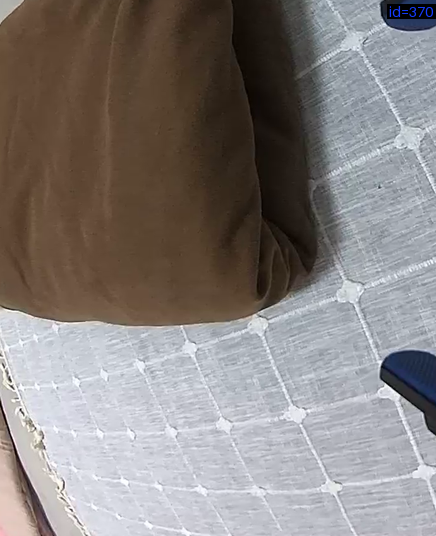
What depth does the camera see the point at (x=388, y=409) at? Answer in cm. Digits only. 22.4
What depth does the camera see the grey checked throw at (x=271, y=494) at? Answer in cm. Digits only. 29.6
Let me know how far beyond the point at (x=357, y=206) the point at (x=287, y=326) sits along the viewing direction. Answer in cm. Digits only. 4.2
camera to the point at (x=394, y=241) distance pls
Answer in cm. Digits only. 20.5
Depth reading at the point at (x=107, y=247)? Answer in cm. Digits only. 23.4
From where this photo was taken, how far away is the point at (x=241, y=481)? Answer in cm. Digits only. 31.2
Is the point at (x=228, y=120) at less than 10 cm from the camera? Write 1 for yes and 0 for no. 0
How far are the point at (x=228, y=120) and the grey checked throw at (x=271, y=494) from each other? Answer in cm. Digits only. 29.6
